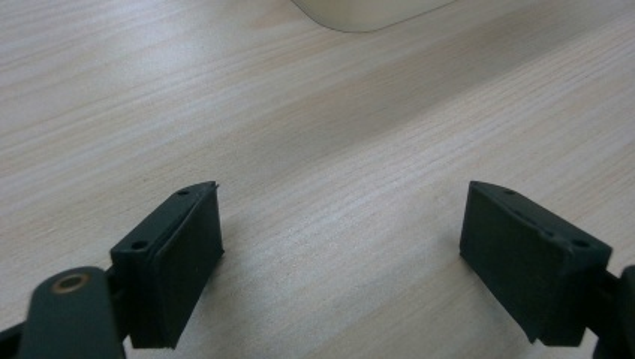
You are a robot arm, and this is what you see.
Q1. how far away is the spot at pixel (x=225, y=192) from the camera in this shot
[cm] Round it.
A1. 12

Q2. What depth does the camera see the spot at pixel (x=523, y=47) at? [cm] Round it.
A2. 16

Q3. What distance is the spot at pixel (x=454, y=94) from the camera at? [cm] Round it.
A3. 14

